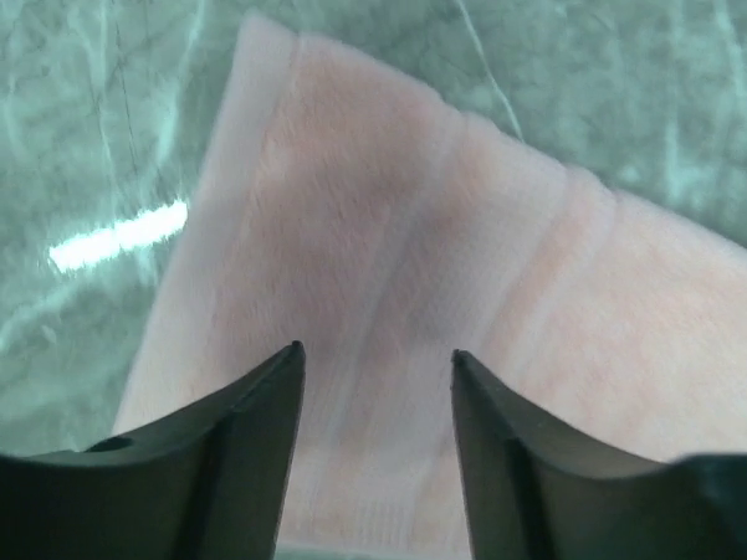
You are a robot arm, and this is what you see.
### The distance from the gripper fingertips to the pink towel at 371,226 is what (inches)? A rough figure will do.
Approximately 2 inches

